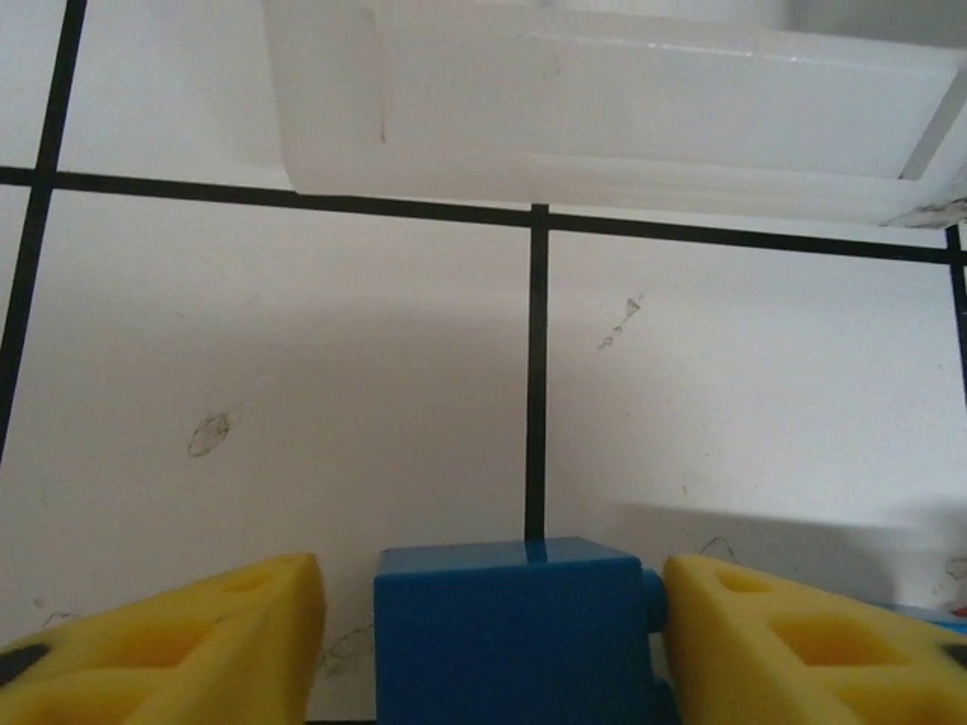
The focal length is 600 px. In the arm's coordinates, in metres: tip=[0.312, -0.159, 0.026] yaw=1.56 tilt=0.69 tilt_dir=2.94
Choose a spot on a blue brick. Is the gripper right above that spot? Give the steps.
Blue brick: pixel (514, 627)
Going straight down, the gripper lands at: (489, 583)
Offset right in the image: about 0.001 m
Offset up in the image: about -0.004 m
Image right, in the arm's axes = (cos(yaw), sin(yaw)) = (cos(1.56), sin(1.56)) = (0.011, 1.000)
Image up, in the arm's axes = (-sin(yaw), cos(yaw)) = (-1.000, 0.011)
Move = offset right * image right + offset up * image up = 0.001 * (0.011, 1.000) + (-0.004) * (-1.000, 0.011) = (0.004, 0.001) m
Goal = tip + move = (0.312, -0.159) + (0.004, 0.001) = (0.316, -0.158) m
Length of the move = sqrt(0.004^2 + 0.001^2) = 0.004 m
Lined up (within 0.02 m)? 0.004 < 0.02, so yes
